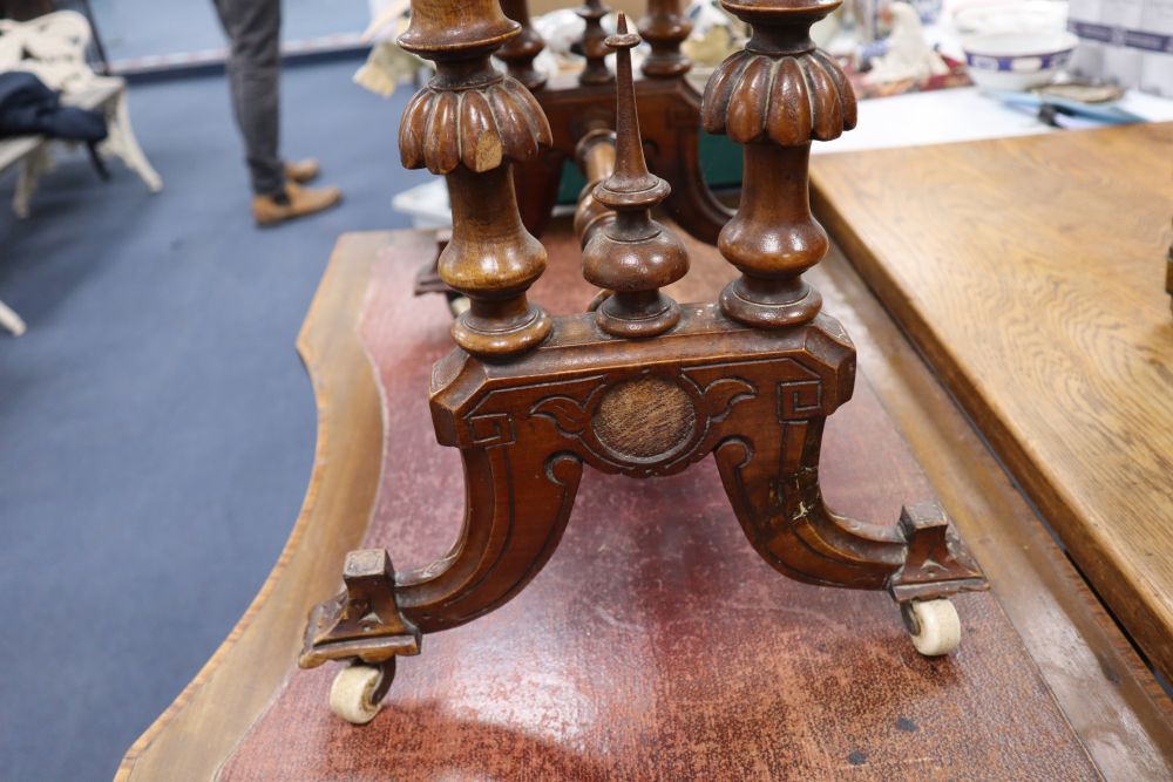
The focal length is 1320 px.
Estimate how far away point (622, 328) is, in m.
0.922
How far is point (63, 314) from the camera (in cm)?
254.7
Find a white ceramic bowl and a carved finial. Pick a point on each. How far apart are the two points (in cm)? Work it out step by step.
White ceramic bowl: at (1017, 58), depth ≈ 178.2 cm
Carved finial: at (632, 226), depth ≈ 91.8 cm
Offset across the image ≈ 64.4 cm
Depth offset = 178.2 - 91.8 = 86.4 cm
Distance = sqrt(offset across the image^2 + depth offset^2) = sqrt(64.4^2 + 86.4^2) = 107.8 cm
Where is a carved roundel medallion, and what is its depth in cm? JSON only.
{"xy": [644, 419], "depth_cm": 94.5}
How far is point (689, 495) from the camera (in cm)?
119.5
